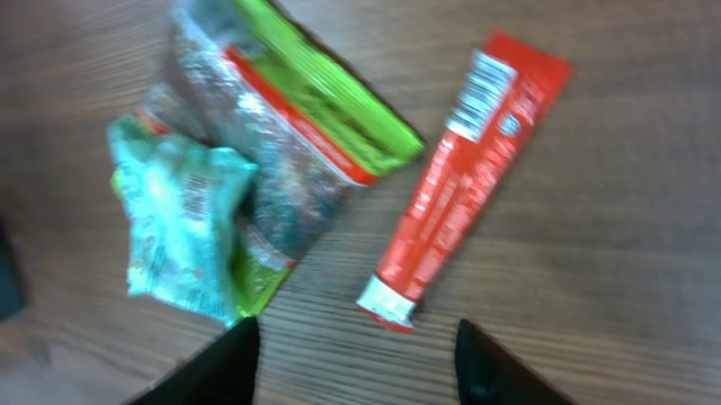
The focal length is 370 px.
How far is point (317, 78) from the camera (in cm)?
17.3
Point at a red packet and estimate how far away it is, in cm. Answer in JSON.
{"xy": [519, 77], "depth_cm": 14.7}
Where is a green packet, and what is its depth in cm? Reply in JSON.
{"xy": [254, 90], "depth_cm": 16.9}
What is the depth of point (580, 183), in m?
0.154
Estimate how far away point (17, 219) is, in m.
0.344
